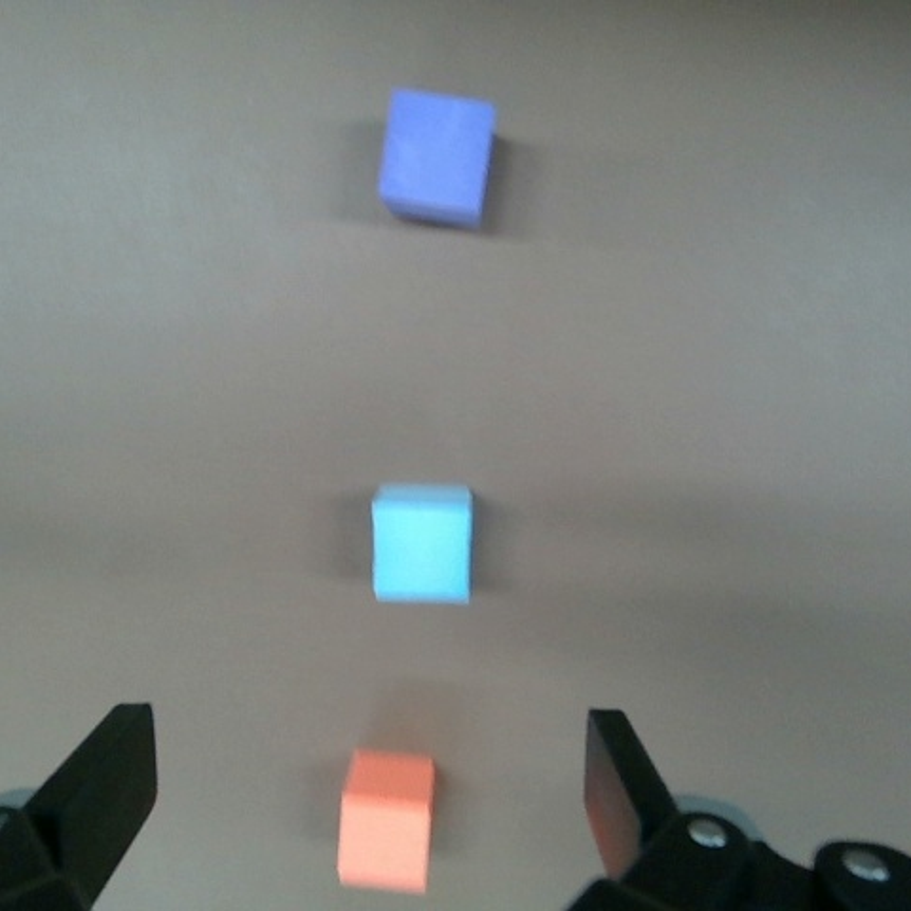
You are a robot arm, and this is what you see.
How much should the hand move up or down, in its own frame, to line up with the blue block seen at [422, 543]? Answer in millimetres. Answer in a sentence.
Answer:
The up/down offset of the blue block seen at [422, 543] from the tool axis, in the end effector's frame, is 30 millimetres down.
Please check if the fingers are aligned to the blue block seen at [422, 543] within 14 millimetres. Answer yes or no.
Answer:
no
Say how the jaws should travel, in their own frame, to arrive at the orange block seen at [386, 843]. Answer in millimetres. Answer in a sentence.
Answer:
Move 14 millimetres left, 242 millimetres down and 311 millimetres forward.
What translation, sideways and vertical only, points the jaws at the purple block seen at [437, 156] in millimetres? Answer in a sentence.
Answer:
Jog 20 millimetres right and 201 millimetres up.
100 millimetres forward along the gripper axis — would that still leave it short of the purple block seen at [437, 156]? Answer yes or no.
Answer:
yes
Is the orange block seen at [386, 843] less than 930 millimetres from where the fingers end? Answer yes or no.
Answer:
yes
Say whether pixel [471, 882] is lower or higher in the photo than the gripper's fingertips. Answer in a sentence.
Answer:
Pixel [471, 882] is lower in the photo.
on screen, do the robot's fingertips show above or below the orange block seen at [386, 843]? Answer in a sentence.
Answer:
The robot's fingertips appear above the orange block seen at [386, 843] in the photo.
